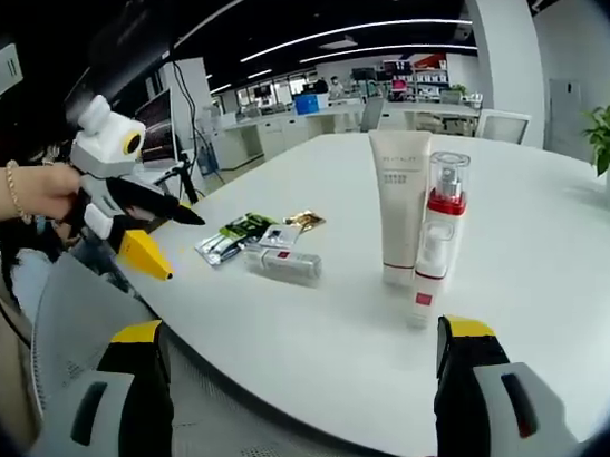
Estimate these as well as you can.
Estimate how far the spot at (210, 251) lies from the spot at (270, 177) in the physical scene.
Roughly 0.379 m

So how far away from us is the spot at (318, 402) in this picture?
Roughly 0.171 m

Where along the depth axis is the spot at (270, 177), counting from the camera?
Roughly 0.731 m

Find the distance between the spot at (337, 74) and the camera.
Roughly 4.731 m

